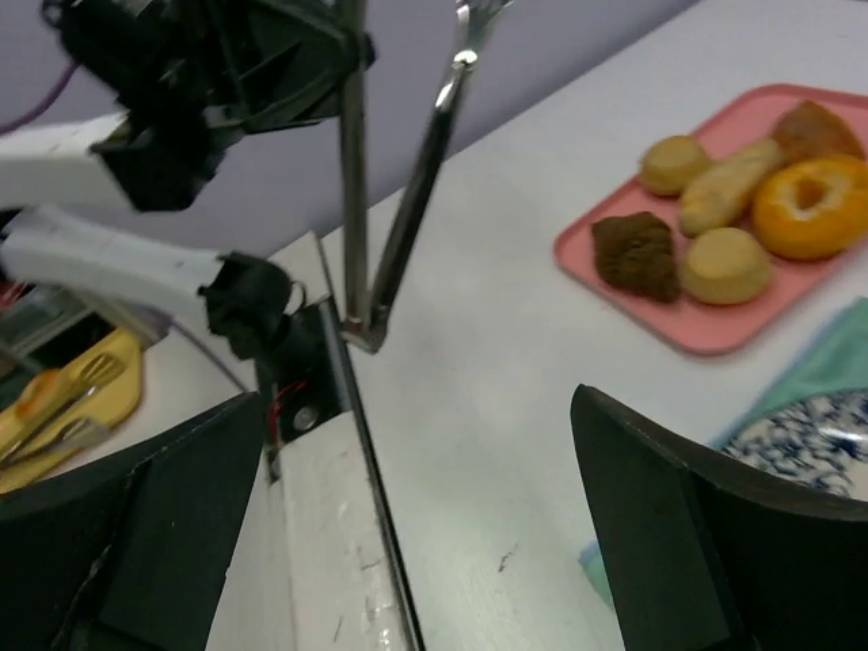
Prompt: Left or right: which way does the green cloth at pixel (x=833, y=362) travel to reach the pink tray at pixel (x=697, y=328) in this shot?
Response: left

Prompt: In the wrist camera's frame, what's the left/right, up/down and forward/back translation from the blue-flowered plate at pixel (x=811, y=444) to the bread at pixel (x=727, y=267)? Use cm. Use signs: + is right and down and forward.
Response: [-0.9, -11.5, 7.8]

